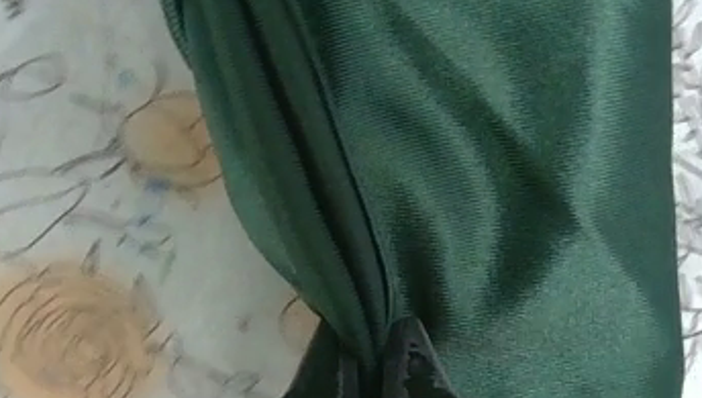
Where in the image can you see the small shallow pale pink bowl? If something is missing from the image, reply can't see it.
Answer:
can't see it
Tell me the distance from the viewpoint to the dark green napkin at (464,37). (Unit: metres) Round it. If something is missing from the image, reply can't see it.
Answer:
0.15 m
